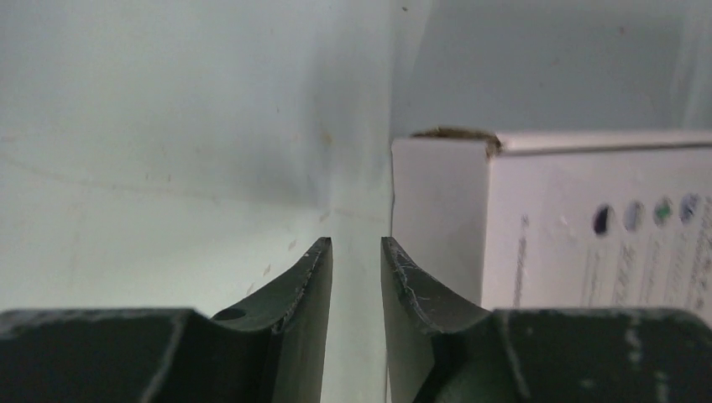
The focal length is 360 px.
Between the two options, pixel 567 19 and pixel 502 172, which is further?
pixel 567 19

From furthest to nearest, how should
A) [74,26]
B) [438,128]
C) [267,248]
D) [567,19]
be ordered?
[567,19], [438,128], [267,248], [74,26]

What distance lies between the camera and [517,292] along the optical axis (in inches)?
5.55

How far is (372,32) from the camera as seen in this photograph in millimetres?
165

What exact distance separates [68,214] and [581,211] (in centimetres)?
19.9

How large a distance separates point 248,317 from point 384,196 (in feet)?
0.39

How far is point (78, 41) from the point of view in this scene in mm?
125

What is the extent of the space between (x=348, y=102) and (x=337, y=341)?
0.391 ft

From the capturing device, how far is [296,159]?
162 millimetres

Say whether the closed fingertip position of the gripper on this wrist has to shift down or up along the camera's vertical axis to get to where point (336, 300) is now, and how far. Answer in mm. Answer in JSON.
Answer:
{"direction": "down", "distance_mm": 30}

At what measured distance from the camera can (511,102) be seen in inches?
8.00

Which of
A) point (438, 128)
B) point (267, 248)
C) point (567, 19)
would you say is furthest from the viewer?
point (567, 19)

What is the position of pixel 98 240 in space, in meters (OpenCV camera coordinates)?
(-0.100, 0.015, 0.137)

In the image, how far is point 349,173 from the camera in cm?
17.3

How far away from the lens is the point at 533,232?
0.14 m

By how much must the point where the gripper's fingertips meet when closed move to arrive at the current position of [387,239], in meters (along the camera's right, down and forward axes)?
(0.013, -0.005, -0.011)

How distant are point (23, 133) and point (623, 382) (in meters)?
0.17

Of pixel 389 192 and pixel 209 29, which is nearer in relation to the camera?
pixel 209 29

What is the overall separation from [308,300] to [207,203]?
0.09 m

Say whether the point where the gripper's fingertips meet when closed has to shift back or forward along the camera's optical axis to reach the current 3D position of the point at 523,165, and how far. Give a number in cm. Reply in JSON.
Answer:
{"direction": "back", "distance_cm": 1.8}

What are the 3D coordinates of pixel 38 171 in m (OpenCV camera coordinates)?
(-0.113, -0.011, 0.126)

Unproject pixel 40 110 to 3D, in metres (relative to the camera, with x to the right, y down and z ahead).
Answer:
(-0.110, -0.032, 0.124)

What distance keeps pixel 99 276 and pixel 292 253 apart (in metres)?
0.08

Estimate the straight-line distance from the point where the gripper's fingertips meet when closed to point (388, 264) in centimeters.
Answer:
3.8

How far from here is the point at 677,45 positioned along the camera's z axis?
0.25 meters

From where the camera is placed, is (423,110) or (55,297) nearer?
(55,297)

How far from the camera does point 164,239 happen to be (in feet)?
0.48
